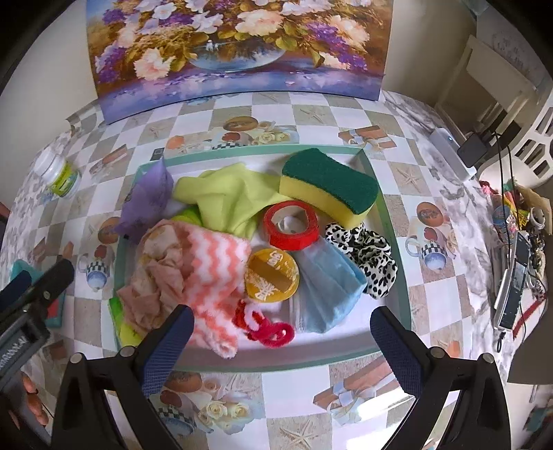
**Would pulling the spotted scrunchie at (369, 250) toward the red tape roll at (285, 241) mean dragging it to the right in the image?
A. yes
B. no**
B.

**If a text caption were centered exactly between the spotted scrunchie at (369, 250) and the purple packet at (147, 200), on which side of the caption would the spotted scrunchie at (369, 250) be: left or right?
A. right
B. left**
A.

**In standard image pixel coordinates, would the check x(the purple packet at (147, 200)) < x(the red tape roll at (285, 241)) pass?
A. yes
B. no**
A.

